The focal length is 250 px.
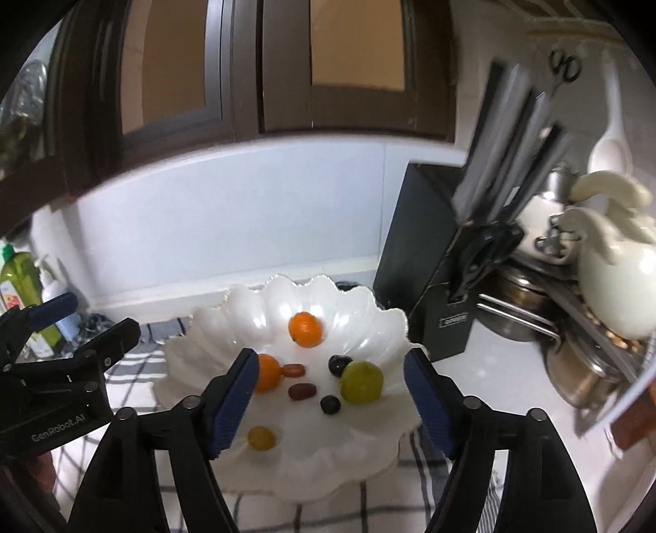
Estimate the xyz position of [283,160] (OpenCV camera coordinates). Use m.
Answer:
(-0.065, -0.163, 0.306)

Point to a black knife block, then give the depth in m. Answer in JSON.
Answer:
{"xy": [435, 263], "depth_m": 0.224}

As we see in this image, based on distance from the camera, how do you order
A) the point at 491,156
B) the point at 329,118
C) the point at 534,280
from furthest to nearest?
the point at 329,118 → the point at 534,280 → the point at 491,156

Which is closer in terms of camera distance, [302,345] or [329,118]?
[302,345]

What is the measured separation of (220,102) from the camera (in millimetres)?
342

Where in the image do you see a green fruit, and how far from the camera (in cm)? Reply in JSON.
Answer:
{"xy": [362, 382], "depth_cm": 23.6}

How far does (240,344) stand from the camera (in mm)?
318

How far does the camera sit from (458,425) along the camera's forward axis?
0.066 metres

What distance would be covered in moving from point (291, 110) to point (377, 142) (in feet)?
0.466

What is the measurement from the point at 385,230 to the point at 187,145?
1.253 feet

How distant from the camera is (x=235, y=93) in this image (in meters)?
0.286

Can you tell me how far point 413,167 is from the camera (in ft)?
0.764

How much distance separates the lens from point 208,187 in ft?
0.982

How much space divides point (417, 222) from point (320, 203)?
16.0 centimetres

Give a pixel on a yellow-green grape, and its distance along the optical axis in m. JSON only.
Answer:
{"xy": [261, 438], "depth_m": 0.200}

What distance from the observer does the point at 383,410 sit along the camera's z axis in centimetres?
23.0

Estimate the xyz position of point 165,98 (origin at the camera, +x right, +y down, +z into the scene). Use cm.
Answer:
(-31.9, -35.1, 30.5)

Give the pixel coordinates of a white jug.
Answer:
(615, 271)

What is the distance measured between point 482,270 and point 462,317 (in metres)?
0.078

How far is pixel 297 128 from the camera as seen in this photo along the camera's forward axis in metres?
0.339

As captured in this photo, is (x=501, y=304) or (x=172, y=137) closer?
(x=501, y=304)

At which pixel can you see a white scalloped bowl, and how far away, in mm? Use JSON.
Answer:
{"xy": [369, 324], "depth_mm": 309}
